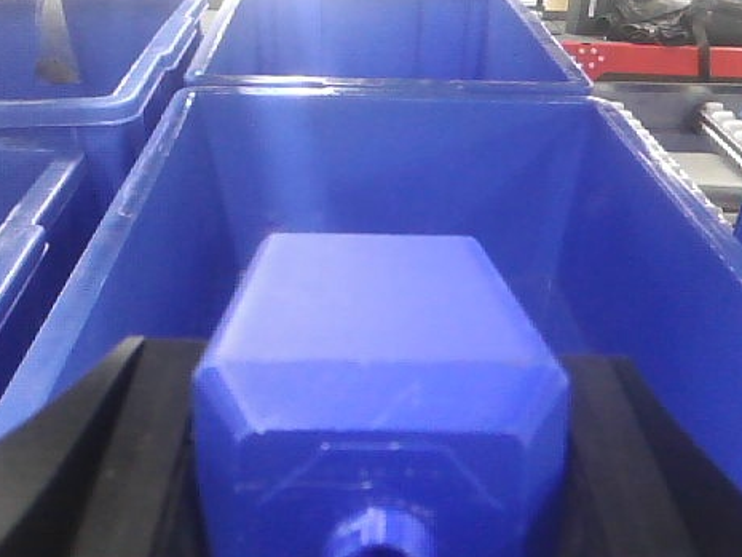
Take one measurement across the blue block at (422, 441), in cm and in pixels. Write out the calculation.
Physical span: about 4.2 cm
Edges: (195, 437), (567, 445)
Span in pixels = sqrt((567 - 195)^2 + (445 - 437)^2) = 372 px
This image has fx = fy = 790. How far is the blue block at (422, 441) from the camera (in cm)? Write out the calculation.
Depth = focal length * physical span / span in pixels = 790 * 4.2 / 372 = 8.9 cm
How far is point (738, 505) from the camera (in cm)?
8.2
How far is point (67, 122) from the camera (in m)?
0.53
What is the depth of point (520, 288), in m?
0.68
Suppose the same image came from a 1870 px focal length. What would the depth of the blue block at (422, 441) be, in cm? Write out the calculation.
Depth = focal length * physical span / span in pixels = 1870 * 4.2 / 372 = 21.1 cm
